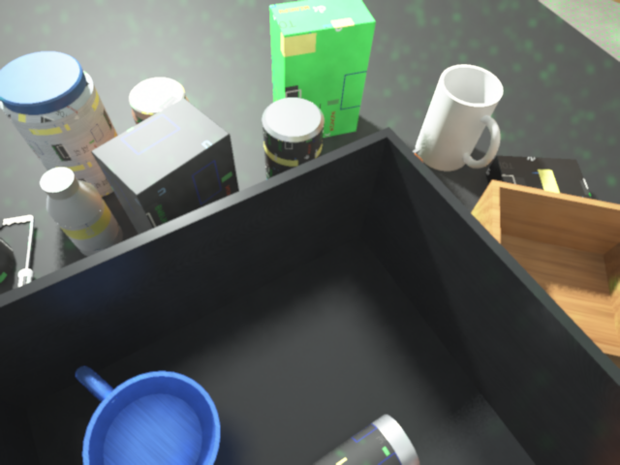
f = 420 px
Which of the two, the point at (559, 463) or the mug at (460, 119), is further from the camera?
The mug at (460, 119).

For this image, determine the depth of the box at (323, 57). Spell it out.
Forty-nine centimetres.

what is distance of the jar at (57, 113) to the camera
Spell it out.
Forty-two centimetres.

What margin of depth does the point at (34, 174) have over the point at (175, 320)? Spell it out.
Twelve centimetres.

